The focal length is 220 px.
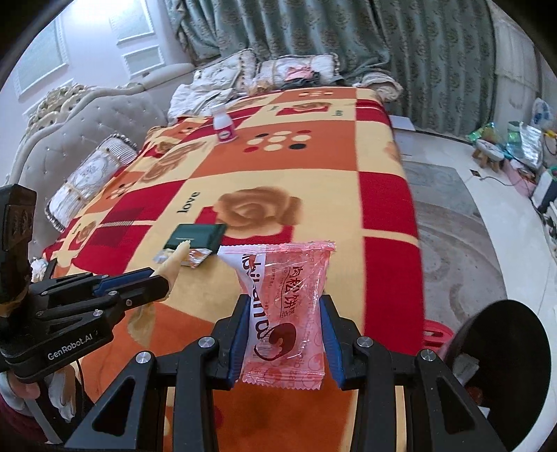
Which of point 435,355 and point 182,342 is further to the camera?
point 182,342

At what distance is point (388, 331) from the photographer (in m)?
0.122

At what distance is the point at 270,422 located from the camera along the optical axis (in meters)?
0.094

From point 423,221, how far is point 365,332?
0.696 meters

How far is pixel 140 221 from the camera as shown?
0.291m

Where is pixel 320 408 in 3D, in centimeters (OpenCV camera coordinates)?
(2.6, 11.2, 9.6)

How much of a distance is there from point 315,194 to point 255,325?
0.551 ft

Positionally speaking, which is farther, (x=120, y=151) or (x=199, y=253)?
(x=120, y=151)

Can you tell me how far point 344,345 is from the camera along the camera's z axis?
70 mm

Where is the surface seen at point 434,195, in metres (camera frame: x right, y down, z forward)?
(0.646, -0.142, 0.723)

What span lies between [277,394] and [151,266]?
19.2 cm

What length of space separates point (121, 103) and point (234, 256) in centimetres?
132.0

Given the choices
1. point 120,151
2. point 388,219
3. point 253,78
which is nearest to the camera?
point 388,219

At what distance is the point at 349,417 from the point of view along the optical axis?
0.285ft

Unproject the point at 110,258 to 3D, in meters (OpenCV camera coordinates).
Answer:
(-0.252, 0.042, 0.248)

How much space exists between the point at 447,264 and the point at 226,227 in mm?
660

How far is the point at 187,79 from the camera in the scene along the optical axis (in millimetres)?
1273

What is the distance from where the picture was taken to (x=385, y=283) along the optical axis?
147mm

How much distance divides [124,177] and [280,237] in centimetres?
68.4

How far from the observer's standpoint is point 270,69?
1.091 m

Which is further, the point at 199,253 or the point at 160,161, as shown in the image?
the point at 160,161

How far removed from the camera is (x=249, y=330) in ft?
0.337

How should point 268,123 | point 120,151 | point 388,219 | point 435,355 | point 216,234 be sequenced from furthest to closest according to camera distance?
point 120,151 > point 268,123 > point 216,234 > point 388,219 > point 435,355
